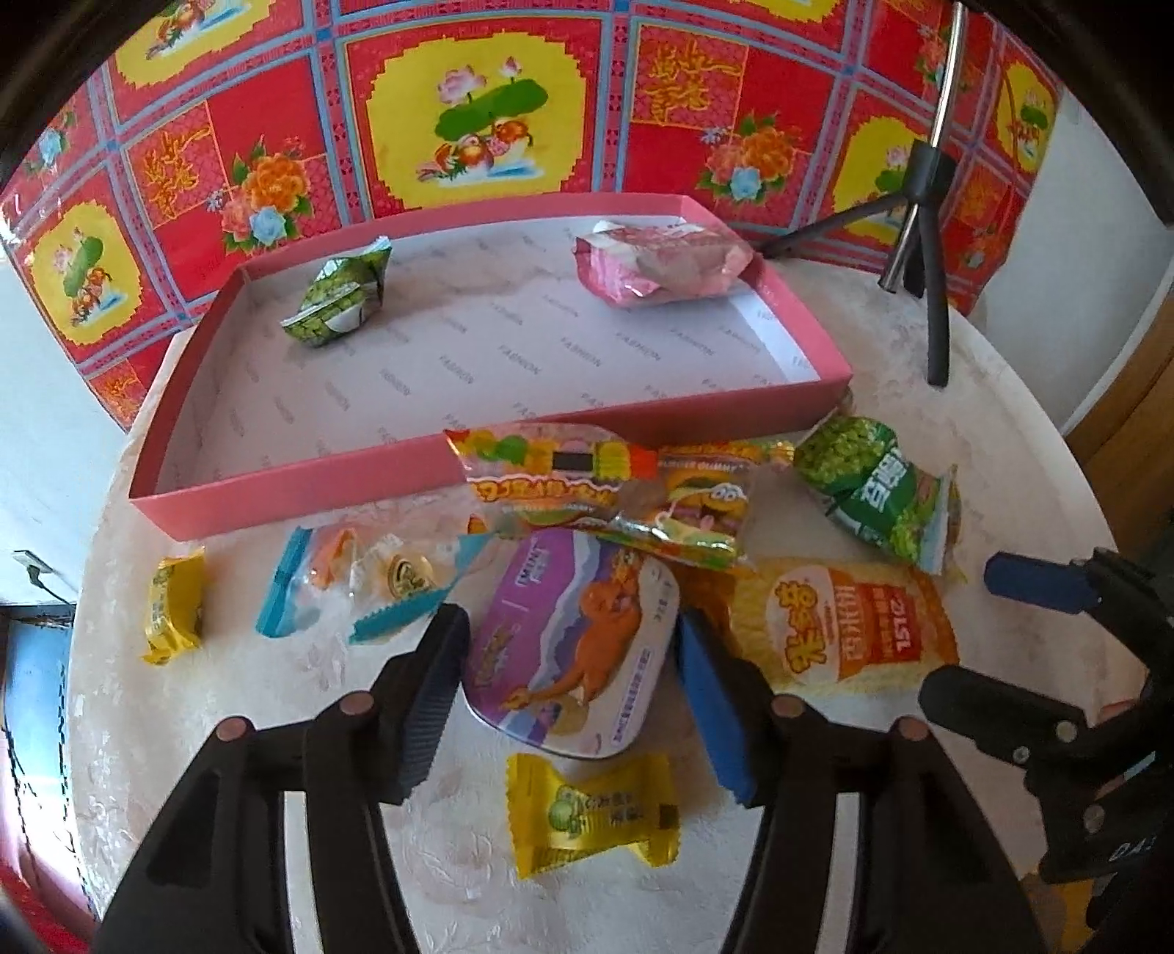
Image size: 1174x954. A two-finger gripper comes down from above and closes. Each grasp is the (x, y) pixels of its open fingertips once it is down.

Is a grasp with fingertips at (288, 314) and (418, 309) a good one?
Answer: Yes

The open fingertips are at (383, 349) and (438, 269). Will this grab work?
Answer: No

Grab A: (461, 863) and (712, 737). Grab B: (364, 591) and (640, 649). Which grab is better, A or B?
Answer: A

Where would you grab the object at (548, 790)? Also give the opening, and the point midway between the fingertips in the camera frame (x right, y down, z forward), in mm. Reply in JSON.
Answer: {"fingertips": [[475, 703], [704, 895]], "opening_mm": 84, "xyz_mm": [6, 79, 94]}

